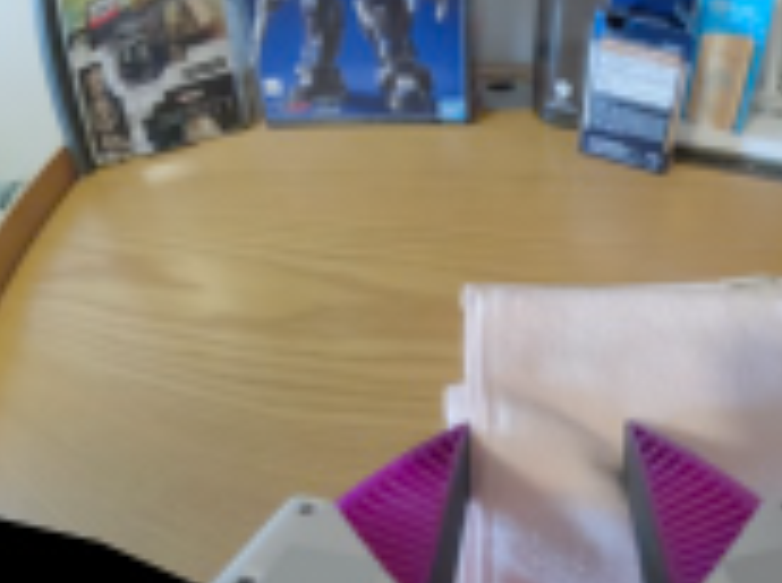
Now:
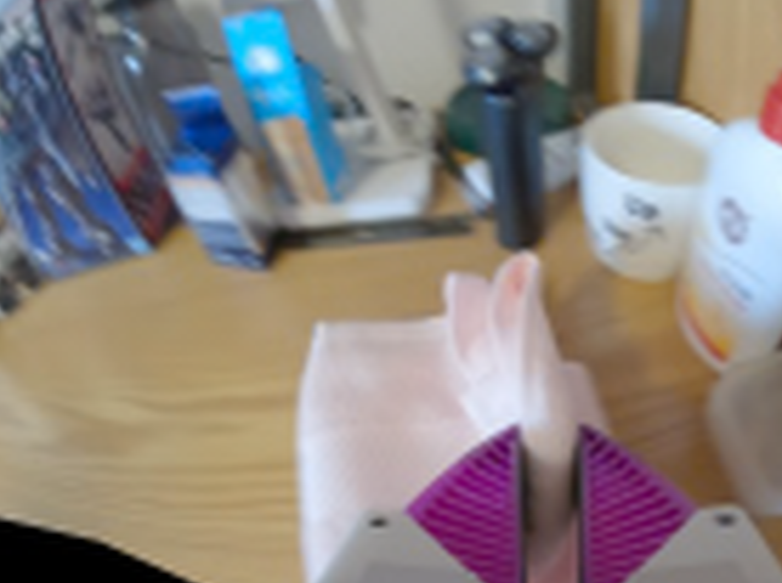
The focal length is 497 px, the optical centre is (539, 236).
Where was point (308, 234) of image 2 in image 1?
[694, 153]
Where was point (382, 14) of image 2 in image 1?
out of view
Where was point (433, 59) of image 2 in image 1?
hidden
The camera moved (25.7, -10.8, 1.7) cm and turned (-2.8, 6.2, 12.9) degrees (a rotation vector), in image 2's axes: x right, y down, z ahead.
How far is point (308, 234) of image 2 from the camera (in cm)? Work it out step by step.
Match in image 1: (694, 153)
Lens distortion: too large to triangulate
Depth by eye: about 38.4 cm
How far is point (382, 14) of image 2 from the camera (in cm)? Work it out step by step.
Match in image 1: out of view, so can't triangulate
Depth by eye: about 46.3 cm
